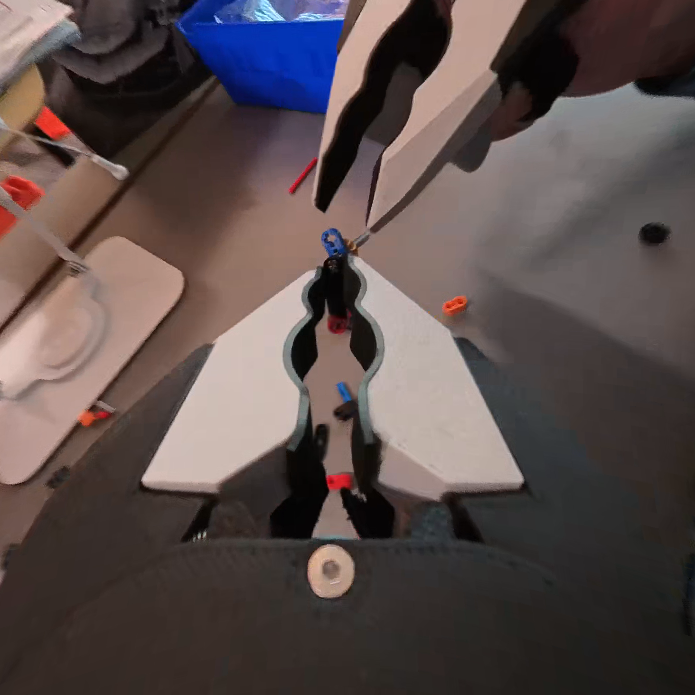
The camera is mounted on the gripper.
camera range to the surface at [22, 301]:
43.0 cm
z offset the surface at [102, 401] from the surface at [653, 122]:
5.5 cm
the surface at [302, 230] depth from viewpoint:
33.6 cm
depth at the surface at [441, 242]:
28.6 cm
the surface at [610, 50] distance from lens:
16.0 cm
